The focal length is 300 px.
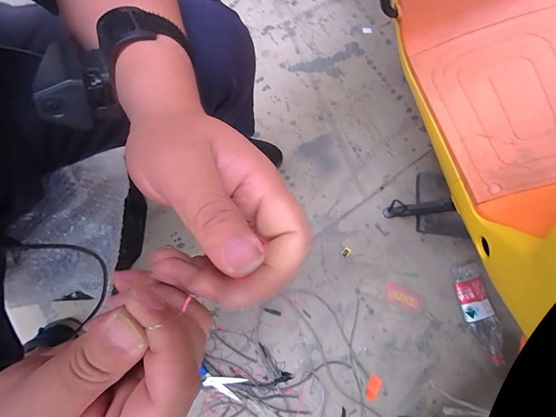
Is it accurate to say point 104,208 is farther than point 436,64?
No

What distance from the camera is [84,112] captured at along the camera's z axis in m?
0.194

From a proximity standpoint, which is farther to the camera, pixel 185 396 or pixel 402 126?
pixel 402 126

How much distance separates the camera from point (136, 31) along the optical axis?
0.622 ft

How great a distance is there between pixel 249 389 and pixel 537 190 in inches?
26.20

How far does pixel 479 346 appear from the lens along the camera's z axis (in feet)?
2.277

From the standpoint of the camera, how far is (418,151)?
81.3cm

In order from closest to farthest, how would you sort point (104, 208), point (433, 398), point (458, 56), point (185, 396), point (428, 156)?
1. point (185, 396)
2. point (104, 208)
3. point (458, 56)
4. point (433, 398)
5. point (428, 156)

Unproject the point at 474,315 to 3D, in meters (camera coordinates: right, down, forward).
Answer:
(0.438, 0.237, 0.672)

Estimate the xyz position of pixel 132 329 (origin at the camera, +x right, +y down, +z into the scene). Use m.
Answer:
(-0.055, 0.046, 0.114)

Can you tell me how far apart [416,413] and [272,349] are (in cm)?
33.9

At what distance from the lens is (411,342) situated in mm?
692

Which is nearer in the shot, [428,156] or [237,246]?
[237,246]

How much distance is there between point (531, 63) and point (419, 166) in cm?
30.4

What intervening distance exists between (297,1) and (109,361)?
1.076 meters

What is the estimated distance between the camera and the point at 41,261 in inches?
18.63

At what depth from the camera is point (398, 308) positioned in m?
0.707

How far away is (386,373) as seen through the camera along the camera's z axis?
0.668 meters

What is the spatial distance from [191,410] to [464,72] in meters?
0.877

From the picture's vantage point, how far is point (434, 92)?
1.967ft

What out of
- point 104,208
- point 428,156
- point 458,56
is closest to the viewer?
point 104,208

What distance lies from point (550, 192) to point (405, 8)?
414 mm

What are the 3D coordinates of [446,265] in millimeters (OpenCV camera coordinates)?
(416, 141, 746)
